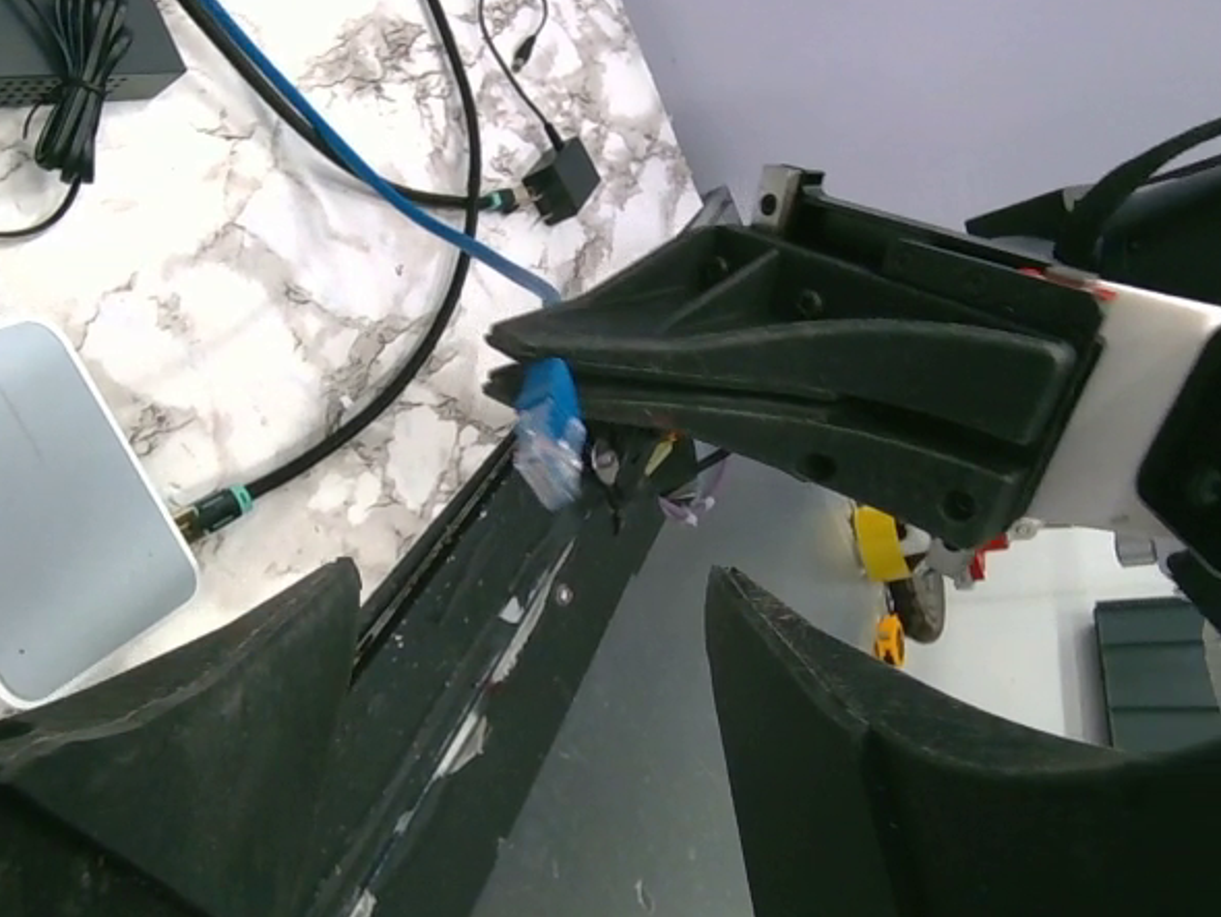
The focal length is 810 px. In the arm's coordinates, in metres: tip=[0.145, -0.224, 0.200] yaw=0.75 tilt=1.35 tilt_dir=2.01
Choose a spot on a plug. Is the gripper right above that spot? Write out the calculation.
Plug: at (563, 179)
Spot straight below the gripper: (101, 650)
Gap right in the image ≈ 0.219 m
Gap up in the image ≈ 0.308 m
Image right, in the arm's axes = (cos(yaw), sin(yaw)) = (cos(0.75), sin(0.75)) = (0.732, 0.682)
Image up, in the arm's axes = (-sin(yaw), cos(yaw)) = (-0.682, 0.732)
Move = gap right * image right + gap up * image up = 0.219 * (0.732, 0.682) + 0.308 * (-0.682, 0.732) = (-0.050, 0.375) m
Target = tip + move = (0.145, -0.224) + (-0.050, 0.375) = (0.095, 0.151) m
Length of the move = sqrt((-0.050)^2 + 0.375^2) = 0.378 m
Lined up (within 0.02 m)? 0.378 >= 0.02, so no
